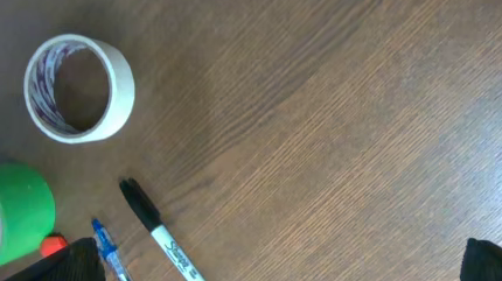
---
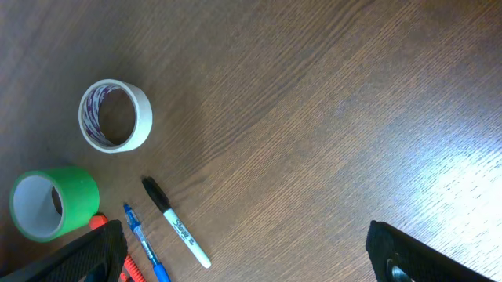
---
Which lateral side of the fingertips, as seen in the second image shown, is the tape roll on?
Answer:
left
